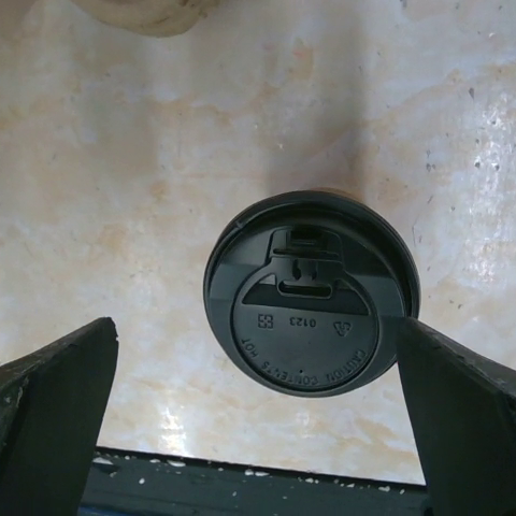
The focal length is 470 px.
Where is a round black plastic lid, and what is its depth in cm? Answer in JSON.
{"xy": [310, 274], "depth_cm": 17.4}
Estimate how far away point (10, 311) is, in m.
0.345
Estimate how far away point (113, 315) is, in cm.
32.8
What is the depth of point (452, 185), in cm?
25.2
